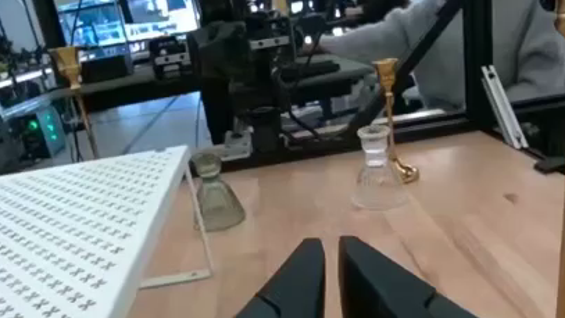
### If you measured from the camera, how much farther would point (13, 157) be than point (257, 64)? (Unit: cm) Answer in JSON.
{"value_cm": 351}

### Is it more than 4 centimeters from the camera to point (318, 265)? Answer in JSON.
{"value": true}

### How far away does point (28, 186) sit from the point where this was shot? (Unit: cm) Answer in JSON.
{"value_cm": 38}

### Which is closer to the camera if you compare point (10, 79) and point (524, 120)? Answer in JSON.
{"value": "point (524, 120)"}

### Depth to point (127, 221), please. (Unit: cm) Answer in JSON.
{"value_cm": 27}

